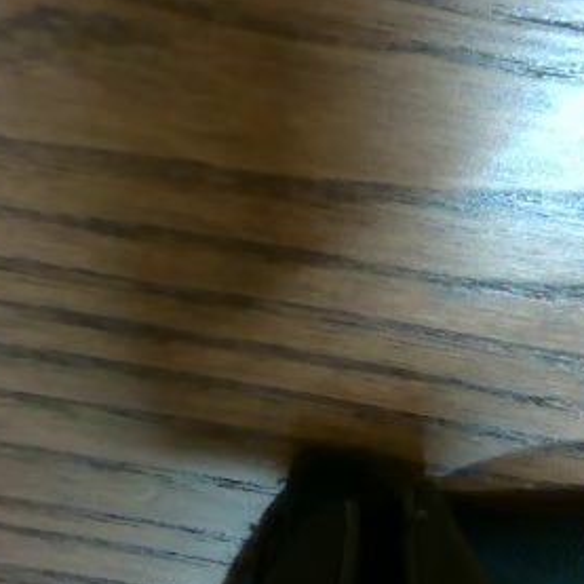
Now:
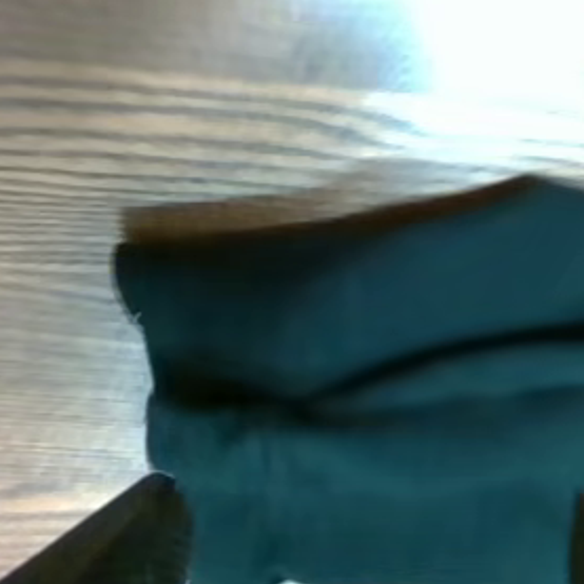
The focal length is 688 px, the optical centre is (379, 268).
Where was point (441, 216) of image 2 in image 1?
out of view
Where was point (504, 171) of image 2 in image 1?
out of view
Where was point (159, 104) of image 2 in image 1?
out of view
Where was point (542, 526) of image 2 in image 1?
out of view
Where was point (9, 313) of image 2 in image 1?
out of view
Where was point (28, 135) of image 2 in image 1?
out of view
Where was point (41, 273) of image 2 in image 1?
out of view
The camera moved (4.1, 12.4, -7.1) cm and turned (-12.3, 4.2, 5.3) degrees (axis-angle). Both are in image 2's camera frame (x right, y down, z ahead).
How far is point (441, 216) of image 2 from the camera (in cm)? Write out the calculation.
Match in image 1: out of view, so can't triangulate
Depth by eye ≈ 23.0 cm
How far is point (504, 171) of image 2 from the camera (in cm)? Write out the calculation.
Match in image 1: out of view, so can't triangulate
Depth by eye ≈ 22.6 cm
